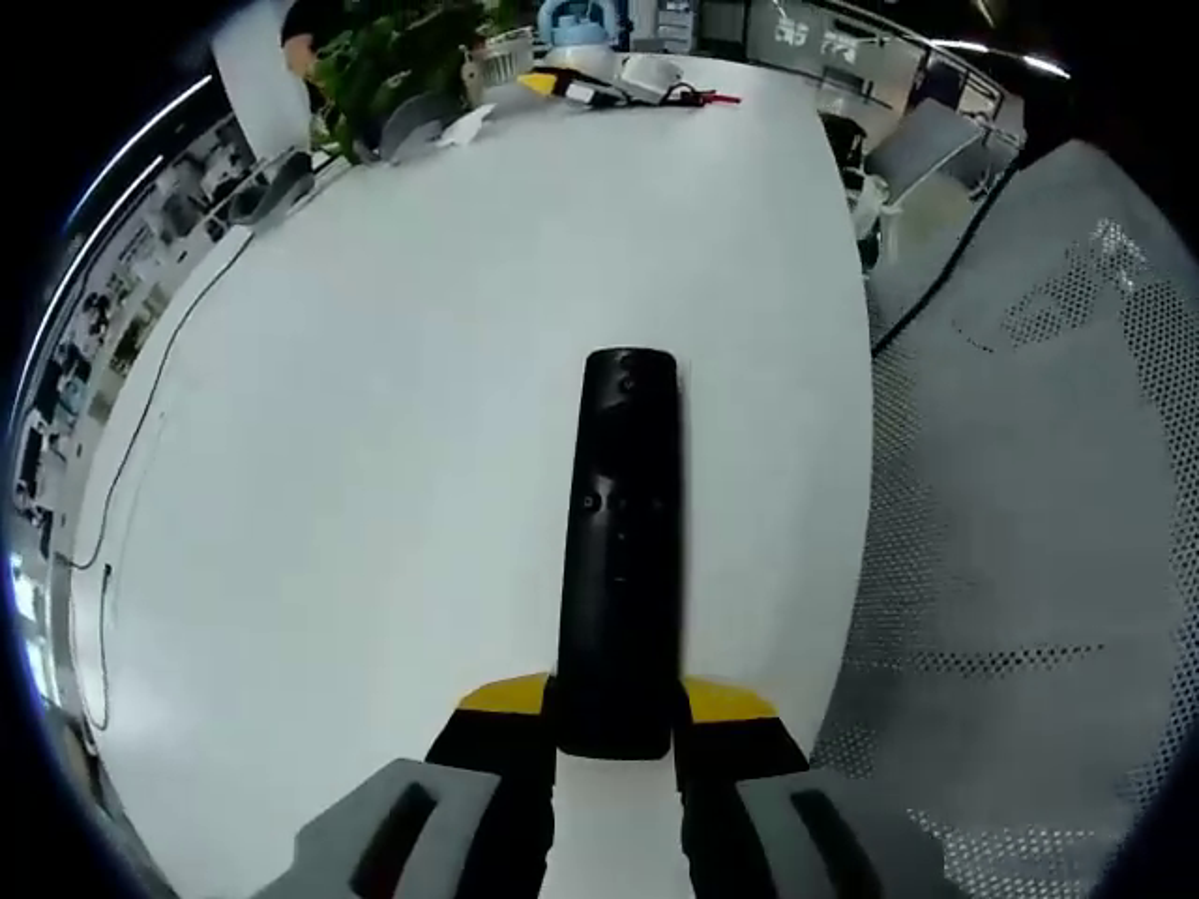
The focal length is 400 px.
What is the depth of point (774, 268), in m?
0.20
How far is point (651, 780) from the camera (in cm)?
10.9
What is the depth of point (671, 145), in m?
0.27
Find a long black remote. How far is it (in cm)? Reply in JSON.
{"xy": [613, 692], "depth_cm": 10.0}
